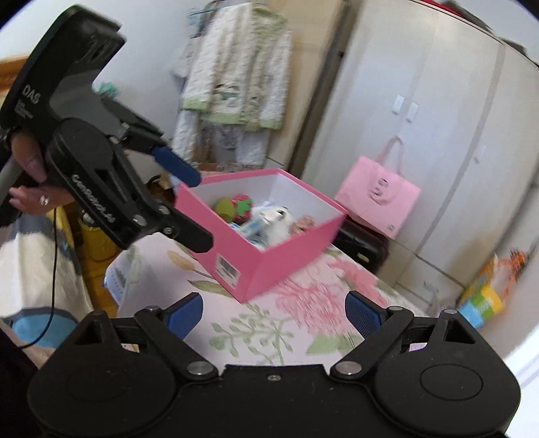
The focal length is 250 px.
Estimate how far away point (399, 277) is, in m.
1.17
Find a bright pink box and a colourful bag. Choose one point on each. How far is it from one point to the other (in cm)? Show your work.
Bright pink box: at (244, 270), depth ≈ 34.3 cm
Colourful bag: at (377, 196), depth ≈ 99.6 cm
Offset in the image plane ≈ 52.9 cm
Depth offset = 99.6 - 34.3 = 65.3 cm
Straight-line distance = √(offset in the image plane² + depth offset²) = √(52.9² + 65.3²) = 84.0 cm
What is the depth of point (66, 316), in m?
0.45
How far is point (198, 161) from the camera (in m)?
1.62
